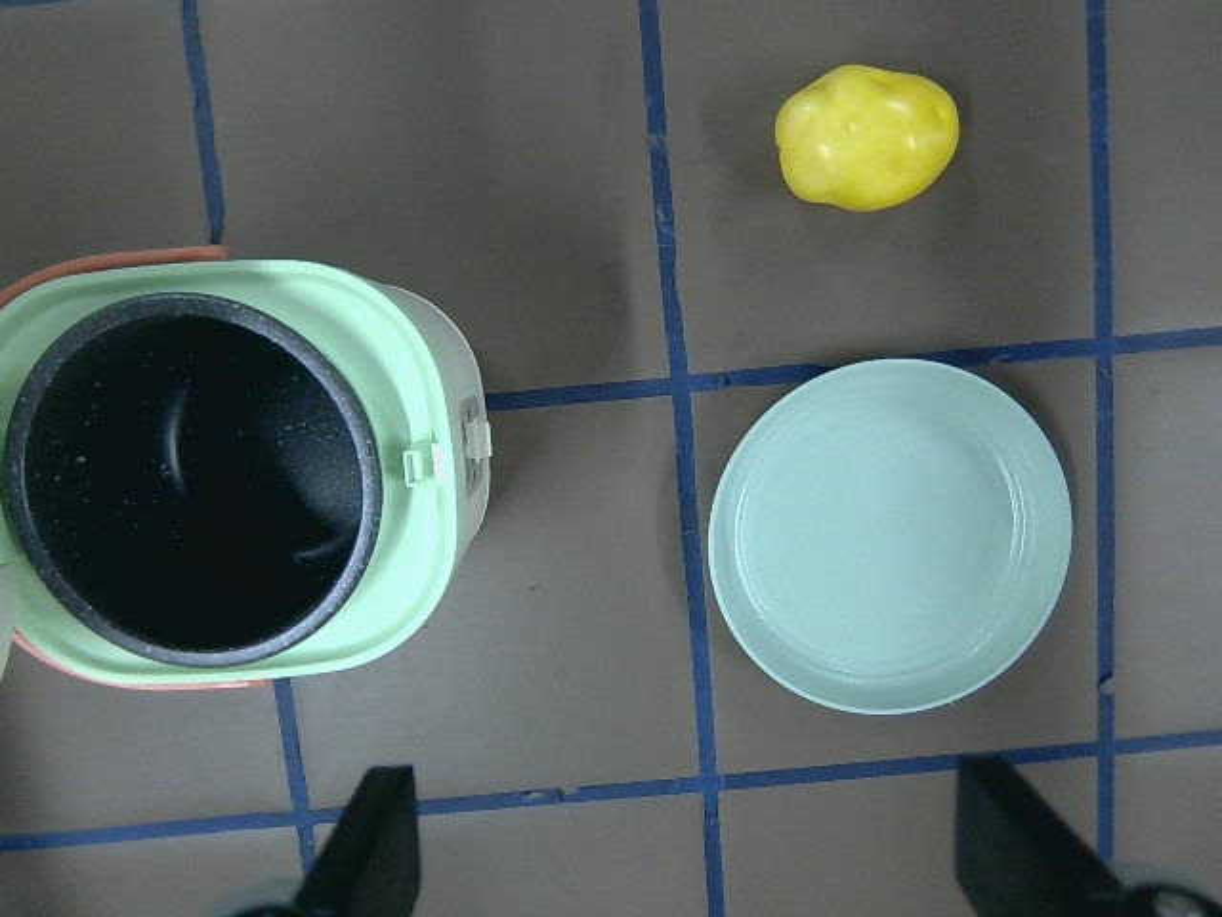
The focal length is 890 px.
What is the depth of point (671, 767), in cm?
53.5
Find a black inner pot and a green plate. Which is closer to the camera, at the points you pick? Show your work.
Black inner pot: at (193, 476), depth ≈ 44.0 cm
Green plate: at (892, 524), depth ≈ 50.6 cm
Comparison: 44.0 < 50.6
Closer: black inner pot
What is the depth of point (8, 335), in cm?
32.8
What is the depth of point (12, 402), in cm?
33.6
